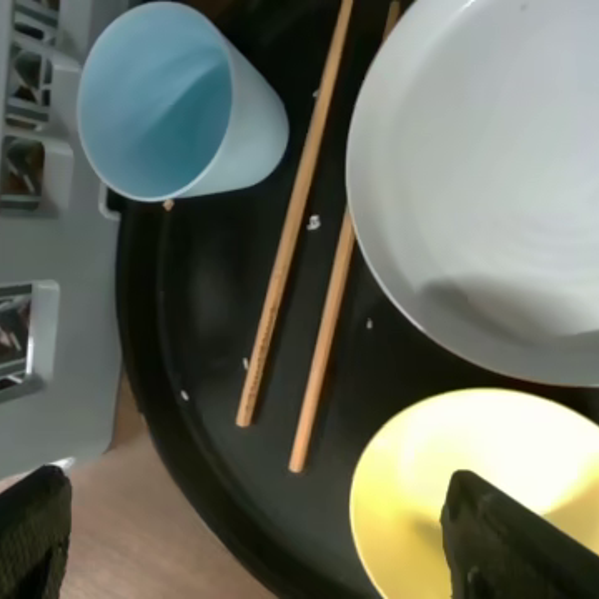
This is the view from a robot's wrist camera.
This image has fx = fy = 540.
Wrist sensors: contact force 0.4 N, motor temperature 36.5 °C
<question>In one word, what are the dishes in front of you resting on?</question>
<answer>Tray</answer>
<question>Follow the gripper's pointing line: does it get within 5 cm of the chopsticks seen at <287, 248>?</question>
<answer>yes</answer>
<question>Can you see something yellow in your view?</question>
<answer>Yes, you can.</answer>
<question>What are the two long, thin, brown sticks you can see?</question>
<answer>They are a pair of wooden chopsticks.</answer>
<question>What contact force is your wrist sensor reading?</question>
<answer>The contact force reading is 0.4 N.</answer>
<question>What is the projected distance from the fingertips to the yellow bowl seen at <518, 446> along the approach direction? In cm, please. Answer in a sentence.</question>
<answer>Depth-wise, along the approach, the yellow bowl seen at <518, 446> lies in front of the fingers by 12.5 cm.</answer>
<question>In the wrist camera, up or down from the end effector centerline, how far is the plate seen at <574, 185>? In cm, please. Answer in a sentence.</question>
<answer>In the end effector frame, the vertical misalignment between the approach axis and the plate seen at <574, 185> is 1.9 cm up.</answer>
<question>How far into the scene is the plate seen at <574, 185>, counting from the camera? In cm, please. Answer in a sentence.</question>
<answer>In camera coordinates, the plate seen at <574, 185> has a depth of 23.0 cm.</answer>
